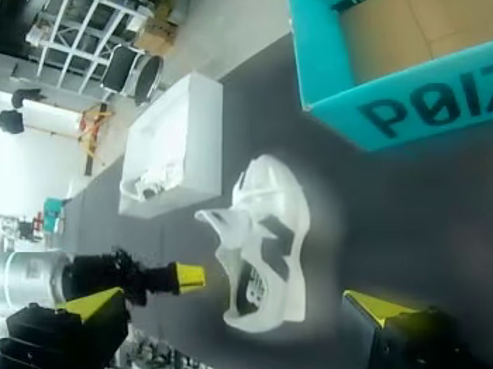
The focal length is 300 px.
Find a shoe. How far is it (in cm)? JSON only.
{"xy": [264, 227], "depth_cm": 42.3}
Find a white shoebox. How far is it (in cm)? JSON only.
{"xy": [157, 171], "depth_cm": 73.5}
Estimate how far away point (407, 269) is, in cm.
32.7
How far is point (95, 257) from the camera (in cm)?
35.7
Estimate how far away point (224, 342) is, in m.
0.557
